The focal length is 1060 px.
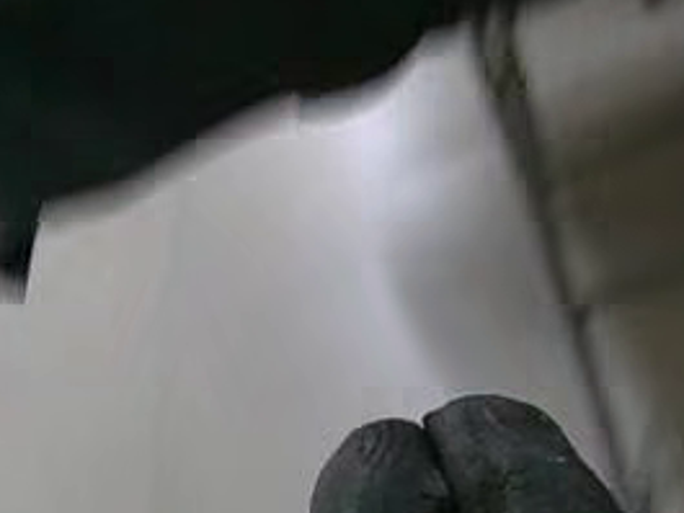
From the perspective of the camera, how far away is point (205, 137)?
538mm

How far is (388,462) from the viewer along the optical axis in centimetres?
8.1

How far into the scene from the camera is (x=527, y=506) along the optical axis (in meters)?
0.073

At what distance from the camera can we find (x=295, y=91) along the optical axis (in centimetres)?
52.4

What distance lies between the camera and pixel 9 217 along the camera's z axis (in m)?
0.577

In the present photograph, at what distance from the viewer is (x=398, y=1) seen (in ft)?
1.608

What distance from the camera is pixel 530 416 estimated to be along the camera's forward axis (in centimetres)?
8.9
